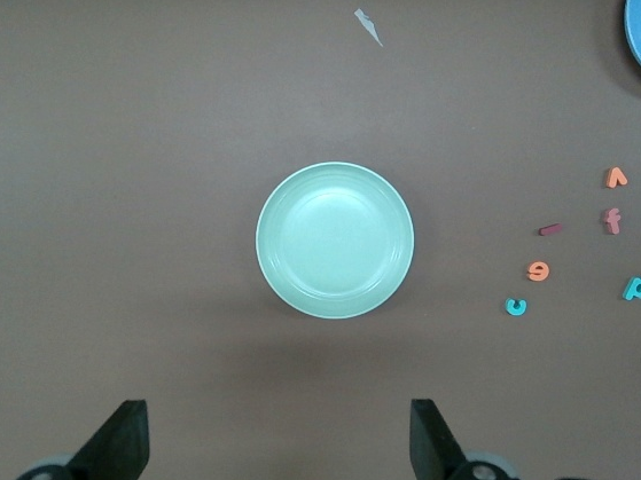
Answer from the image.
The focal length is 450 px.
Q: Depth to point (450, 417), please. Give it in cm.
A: 60.4 cm
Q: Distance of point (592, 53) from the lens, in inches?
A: 21.9 in
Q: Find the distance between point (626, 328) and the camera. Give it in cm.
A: 59.3 cm
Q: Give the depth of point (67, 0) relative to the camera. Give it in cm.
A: 55.0 cm
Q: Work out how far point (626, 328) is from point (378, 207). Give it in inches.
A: 14.5 in
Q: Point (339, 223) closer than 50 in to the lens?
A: Yes
